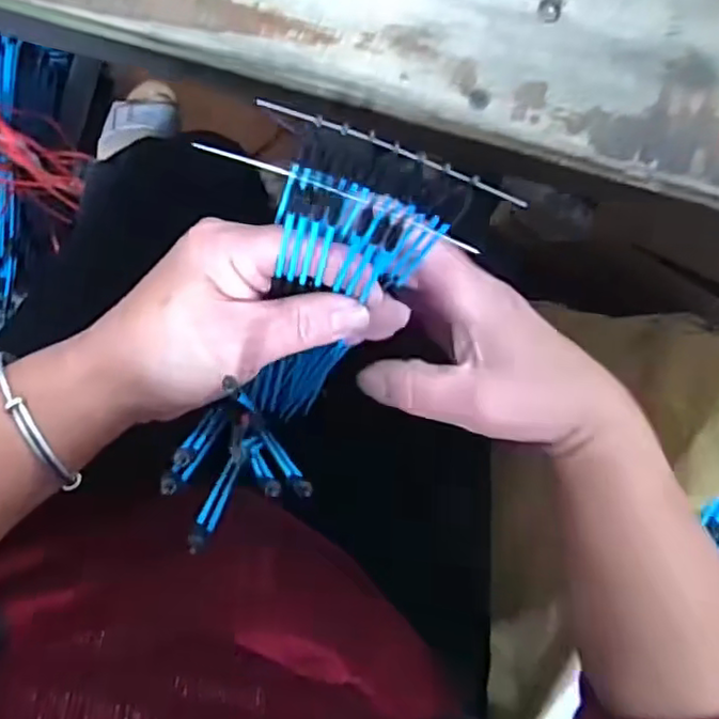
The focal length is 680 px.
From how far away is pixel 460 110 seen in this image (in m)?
0.273

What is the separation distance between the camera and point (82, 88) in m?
0.794

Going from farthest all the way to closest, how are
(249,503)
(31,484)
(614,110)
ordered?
(249,503)
(614,110)
(31,484)

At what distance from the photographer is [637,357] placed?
0.538m

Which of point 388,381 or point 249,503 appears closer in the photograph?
point 388,381

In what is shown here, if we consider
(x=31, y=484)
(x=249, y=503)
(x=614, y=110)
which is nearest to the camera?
(x=31, y=484)

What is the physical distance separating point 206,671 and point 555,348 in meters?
0.183

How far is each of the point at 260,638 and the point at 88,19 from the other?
0.267 m

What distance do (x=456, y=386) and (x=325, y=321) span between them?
0.065m

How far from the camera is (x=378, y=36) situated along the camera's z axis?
265 millimetres

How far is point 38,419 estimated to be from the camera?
0.807 feet

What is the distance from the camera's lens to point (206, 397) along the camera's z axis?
0.832ft

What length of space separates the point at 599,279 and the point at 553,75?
2.421 ft

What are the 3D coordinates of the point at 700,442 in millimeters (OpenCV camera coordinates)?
(181, 42, 389)

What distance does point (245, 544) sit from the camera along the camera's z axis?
34.5 cm

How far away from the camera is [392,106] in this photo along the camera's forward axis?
270 mm

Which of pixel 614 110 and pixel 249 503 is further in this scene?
pixel 249 503

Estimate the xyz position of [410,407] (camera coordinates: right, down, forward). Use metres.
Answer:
(0.021, 0.019, 0.294)

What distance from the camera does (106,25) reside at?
248mm

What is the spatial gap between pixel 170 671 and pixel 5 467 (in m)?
0.093

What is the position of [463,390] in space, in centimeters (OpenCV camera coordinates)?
(4.2, 1.1, 28.8)

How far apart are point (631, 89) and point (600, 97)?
1.5 cm
